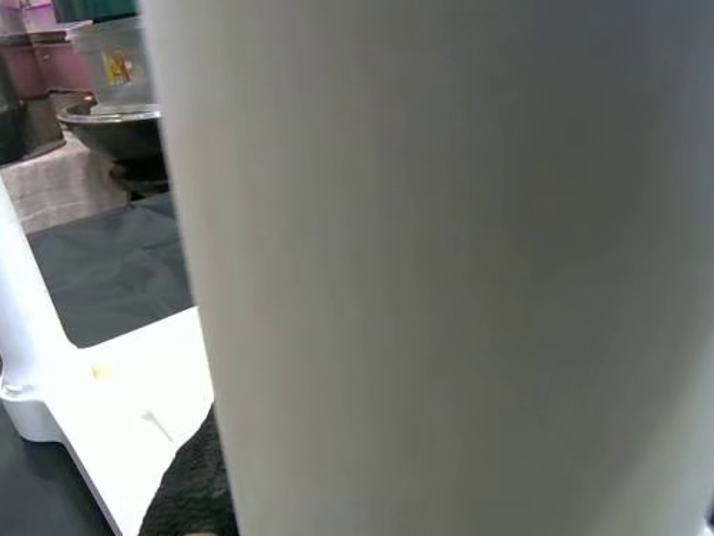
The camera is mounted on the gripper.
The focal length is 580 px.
1. Depth of the spot at pixel (90, 367) from the viewer?
Options: 138 cm | 268 cm | 36 cm | 71 cm
36 cm
2. Could you work out the distance between the spot at pixel (91, 292) and the spot at pixel (200, 49)?
Options: 28 cm | 106 cm | 54 cm | 208 cm
54 cm
3. What's the distance to the spot at pixel (431, 449) from the camera position?
Options: 5 cm | 9 cm
5 cm
4. Can you tell me which is farther away, the spot at pixel (91, 292) or the spot at pixel (235, 519)?
Options: the spot at pixel (91, 292) | the spot at pixel (235, 519)
the spot at pixel (91, 292)
5. What's the z-distance of the spot at pixel (552, 247) from the camera?
Options: 5 cm | 10 cm
5 cm
